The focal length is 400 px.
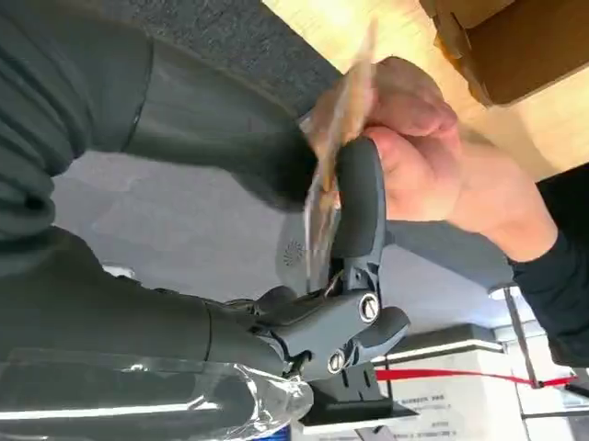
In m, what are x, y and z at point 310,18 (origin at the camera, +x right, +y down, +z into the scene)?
(0.013, -0.162, 0.320)

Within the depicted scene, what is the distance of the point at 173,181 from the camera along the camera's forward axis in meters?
1.912

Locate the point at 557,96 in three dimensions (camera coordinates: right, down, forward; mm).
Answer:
(276, -131, 394)

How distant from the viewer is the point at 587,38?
18.8cm

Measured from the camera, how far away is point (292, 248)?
137.9cm

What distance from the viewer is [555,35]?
201 millimetres

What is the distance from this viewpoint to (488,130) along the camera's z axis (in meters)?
0.442

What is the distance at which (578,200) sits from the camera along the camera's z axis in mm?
692

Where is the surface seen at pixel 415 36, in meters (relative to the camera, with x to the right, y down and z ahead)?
(0.103, -0.158, 0.332)

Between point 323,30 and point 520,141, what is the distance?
0.288 m

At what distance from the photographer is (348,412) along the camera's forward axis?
107.6cm

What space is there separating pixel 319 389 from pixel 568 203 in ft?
2.516

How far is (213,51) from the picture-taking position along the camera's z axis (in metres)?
1.272

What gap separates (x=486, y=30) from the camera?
23.3cm
